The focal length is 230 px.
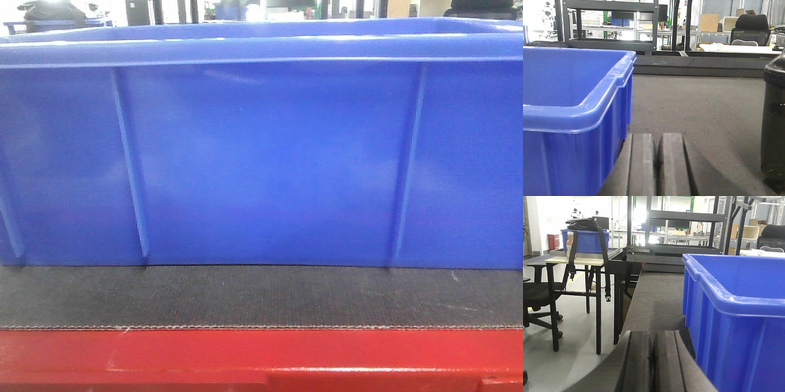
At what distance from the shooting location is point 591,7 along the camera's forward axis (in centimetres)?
147.8

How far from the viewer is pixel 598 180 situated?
255 millimetres

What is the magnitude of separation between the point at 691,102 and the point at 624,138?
0.316m

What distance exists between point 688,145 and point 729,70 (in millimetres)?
970

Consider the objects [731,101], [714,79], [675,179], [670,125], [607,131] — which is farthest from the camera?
[714,79]

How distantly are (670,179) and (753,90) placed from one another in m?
0.832

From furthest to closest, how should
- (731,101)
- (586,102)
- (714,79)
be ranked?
(714,79), (731,101), (586,102)

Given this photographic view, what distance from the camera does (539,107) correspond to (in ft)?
0.606

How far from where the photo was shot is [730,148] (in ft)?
1.515

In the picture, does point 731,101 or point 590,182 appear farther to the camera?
point 731,101

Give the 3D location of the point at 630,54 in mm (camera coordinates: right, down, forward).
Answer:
(-47, -84, 452)

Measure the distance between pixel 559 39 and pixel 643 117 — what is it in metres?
1.644

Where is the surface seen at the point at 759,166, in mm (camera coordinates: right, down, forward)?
(179, 116, 409)

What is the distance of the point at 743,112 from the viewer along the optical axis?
64.2 cm

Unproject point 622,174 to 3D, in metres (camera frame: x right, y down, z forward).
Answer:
(-0.011, 0.027, 0.085)

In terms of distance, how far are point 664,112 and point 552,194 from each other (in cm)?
42.2

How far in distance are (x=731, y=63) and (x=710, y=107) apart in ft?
1.378

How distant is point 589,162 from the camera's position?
226 millimetres

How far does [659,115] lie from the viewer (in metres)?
0.605

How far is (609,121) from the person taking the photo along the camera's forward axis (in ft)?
0.917

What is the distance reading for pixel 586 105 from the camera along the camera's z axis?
19.9 centimetres

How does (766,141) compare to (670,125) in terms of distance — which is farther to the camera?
(670,125)

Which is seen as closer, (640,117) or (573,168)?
(573,168)
